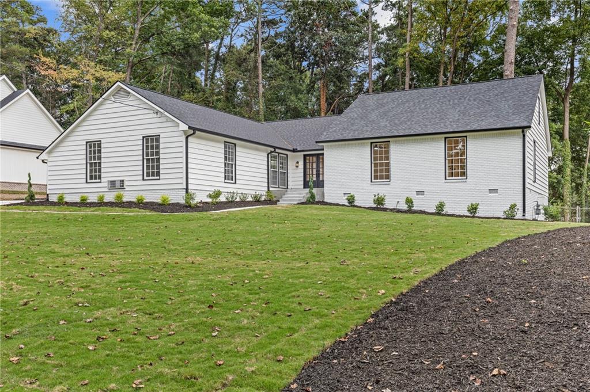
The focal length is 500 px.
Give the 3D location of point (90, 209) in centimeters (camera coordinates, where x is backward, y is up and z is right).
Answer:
(-1812, -50, -746)

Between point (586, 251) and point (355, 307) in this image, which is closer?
point (355, 307)

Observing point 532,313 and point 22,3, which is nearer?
point 532,313

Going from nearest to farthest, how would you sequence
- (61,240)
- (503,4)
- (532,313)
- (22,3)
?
1. (532,313)
2. (61,240)
3. (503,4)
4. (22,3)

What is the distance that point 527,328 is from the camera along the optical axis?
543 centimetres

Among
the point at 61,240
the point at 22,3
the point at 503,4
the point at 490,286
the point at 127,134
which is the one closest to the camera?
the point at 490,286

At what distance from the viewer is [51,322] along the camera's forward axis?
21.2 feet

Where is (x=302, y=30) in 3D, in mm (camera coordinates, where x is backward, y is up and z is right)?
(-42594, 14155, 617)

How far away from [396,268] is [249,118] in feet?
110

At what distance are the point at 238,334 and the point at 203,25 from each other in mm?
33424

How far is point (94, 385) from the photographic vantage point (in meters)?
4.95

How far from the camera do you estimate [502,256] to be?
8883mm

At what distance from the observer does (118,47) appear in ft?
132

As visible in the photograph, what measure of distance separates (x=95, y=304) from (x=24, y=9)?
45.4m

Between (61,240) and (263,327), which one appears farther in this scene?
(61,240)

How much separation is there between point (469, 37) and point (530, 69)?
4.57m

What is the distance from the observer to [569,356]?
15.5 ft

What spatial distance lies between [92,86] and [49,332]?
1400 inches

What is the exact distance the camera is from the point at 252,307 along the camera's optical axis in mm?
6910

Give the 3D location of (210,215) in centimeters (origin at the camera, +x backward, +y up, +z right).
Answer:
(-1605, -63, -272)

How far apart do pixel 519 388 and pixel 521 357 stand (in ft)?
1.95

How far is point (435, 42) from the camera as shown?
35.8 meters

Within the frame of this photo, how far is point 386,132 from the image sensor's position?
21.7 m
